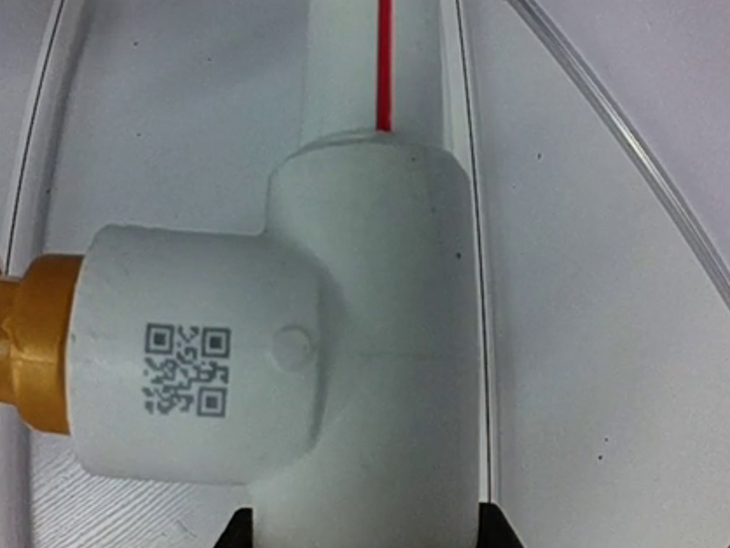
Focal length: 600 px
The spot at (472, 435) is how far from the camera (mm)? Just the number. 81
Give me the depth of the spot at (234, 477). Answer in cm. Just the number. 8
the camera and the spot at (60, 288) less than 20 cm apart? yes
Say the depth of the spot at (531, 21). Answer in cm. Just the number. 61
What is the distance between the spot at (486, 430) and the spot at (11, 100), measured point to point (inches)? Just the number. 20
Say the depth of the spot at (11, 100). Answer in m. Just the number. 0.46
